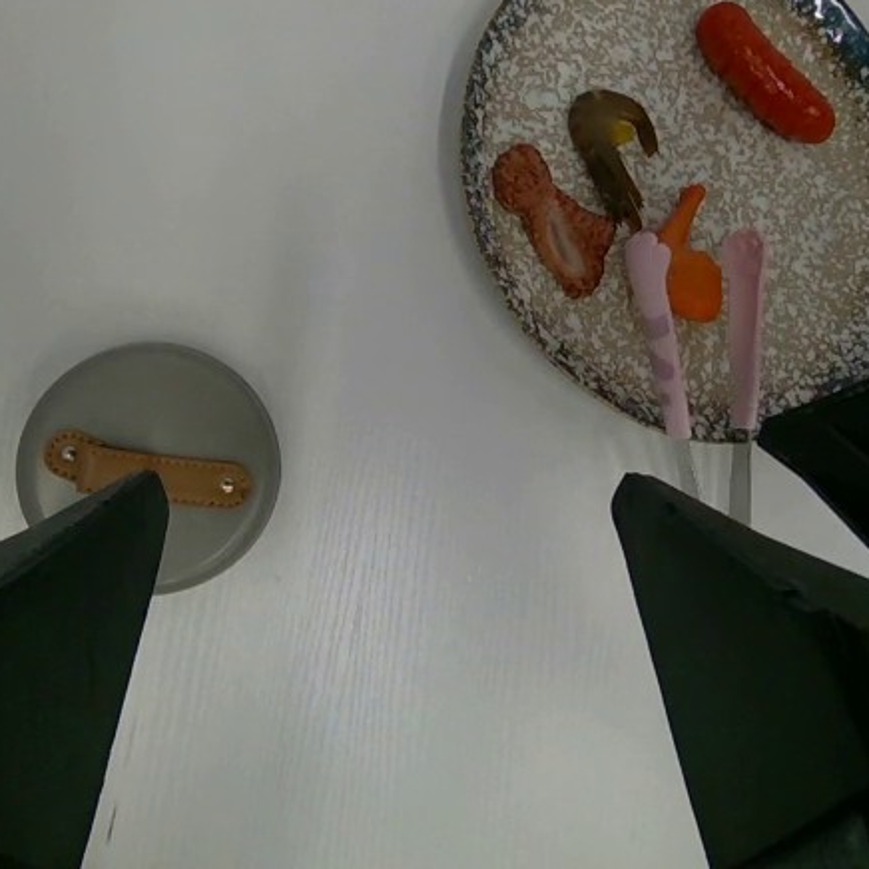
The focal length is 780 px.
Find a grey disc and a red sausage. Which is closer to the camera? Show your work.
Grey disc: at (156, 399), depth ~ 32.3 cm
Red sausage: at (782, 96), depth ~ 39.9 cm
Depths: 32.3 < 39.9
Closer: grey disc
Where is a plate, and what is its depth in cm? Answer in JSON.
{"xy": [604, 12], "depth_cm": 40.2}
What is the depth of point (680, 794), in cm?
39.2
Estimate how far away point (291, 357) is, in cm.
35.8
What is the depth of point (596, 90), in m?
0.394
